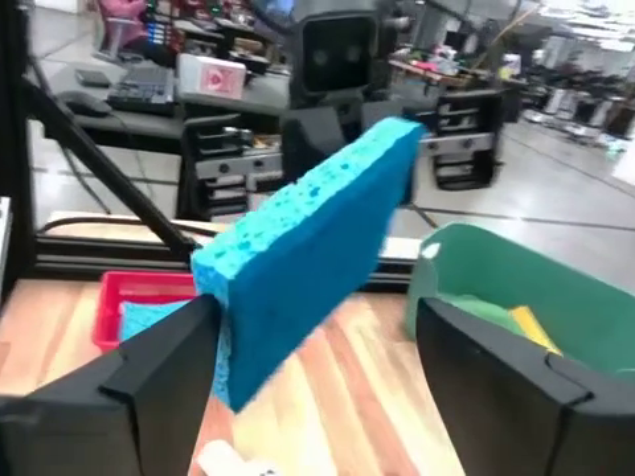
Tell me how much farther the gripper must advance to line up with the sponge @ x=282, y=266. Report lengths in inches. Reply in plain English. Roughly 0.5 inches ahead of the tips.
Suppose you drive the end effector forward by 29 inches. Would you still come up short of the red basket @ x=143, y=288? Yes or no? No.
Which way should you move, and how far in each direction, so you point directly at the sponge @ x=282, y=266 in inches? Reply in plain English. The offset is 0.4 inches to the left and 0.3 inches up.
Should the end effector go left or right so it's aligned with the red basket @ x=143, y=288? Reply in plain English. Left, judging by the image.
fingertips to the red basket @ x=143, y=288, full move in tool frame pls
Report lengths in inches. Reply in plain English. The fingertips will meet the red basket @ x=143, y=288 after a gripper-frame move of 6.3 inches to the left, 6.4 inches down and 13.0 inches forward.
